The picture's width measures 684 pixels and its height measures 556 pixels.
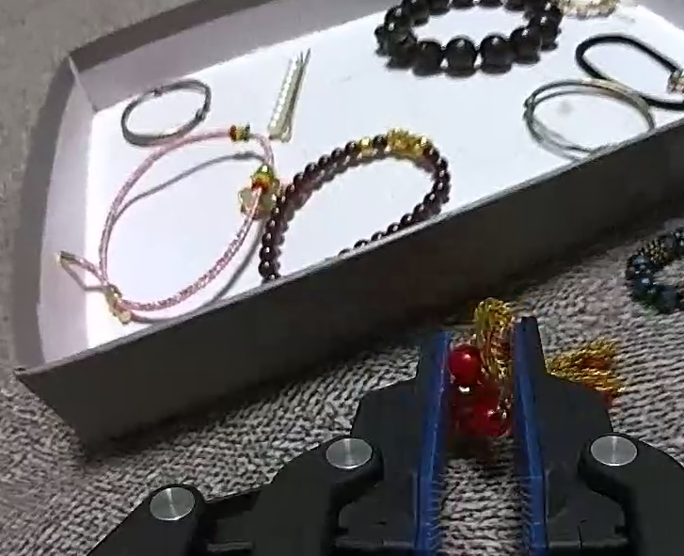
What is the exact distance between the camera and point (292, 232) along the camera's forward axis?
188 mm

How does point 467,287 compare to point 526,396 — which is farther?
point 467,287

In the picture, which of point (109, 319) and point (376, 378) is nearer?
point (376, 378)

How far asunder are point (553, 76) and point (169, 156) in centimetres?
16.3

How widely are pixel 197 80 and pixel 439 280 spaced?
7.14 inches

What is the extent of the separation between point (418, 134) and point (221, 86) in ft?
0.34

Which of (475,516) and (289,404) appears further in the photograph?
(289,404)

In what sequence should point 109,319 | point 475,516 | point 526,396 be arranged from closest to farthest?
point 526,396, point 475,516, point 109,319

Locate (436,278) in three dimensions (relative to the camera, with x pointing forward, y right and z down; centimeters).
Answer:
(14.4, 2.3, 0.0)

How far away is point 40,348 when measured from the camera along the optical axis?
14.0cm

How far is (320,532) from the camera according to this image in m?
0.07

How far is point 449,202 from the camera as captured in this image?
184 millimetres

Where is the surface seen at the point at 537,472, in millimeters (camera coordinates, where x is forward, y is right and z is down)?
(75, 26, 28)

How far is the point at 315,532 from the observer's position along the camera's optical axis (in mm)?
70

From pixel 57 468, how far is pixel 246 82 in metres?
0.18

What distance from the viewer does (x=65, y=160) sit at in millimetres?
215

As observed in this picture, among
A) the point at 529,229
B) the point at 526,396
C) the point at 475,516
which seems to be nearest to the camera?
the point at 526,396

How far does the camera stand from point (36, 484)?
143mm

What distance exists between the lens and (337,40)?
0.27m

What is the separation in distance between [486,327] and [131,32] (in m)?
0.22

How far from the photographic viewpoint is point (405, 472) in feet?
0.27

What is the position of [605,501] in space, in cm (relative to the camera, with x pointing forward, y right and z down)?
(6.9, 3.4, 3.2)

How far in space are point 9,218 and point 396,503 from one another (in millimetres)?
213
